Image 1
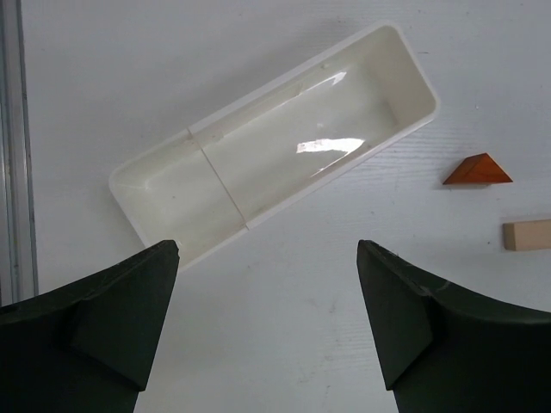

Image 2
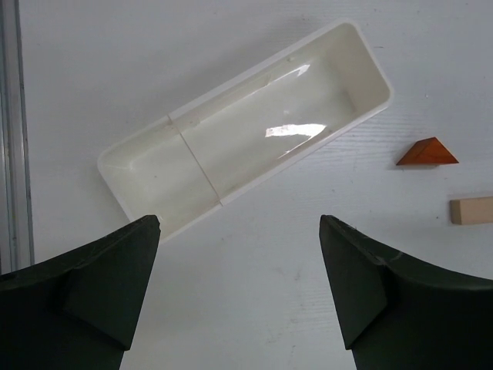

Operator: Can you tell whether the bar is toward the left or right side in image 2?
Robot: right
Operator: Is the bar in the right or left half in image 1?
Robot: right
